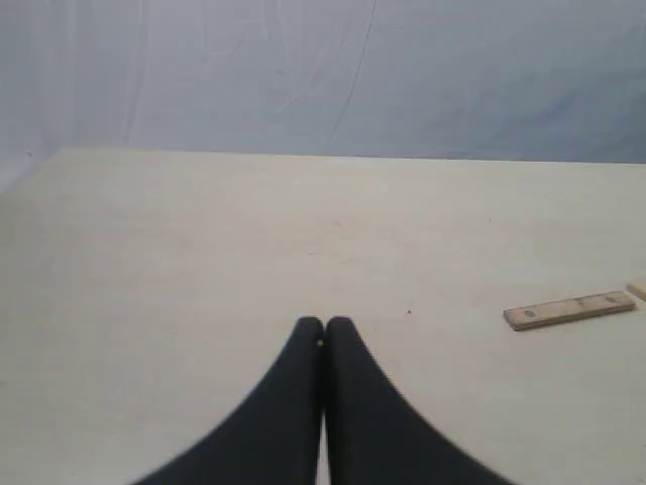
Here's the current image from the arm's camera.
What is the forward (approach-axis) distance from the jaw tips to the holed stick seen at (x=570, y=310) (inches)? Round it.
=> 10
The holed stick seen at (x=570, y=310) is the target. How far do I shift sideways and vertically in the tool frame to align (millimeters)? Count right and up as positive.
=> [+200, -139]
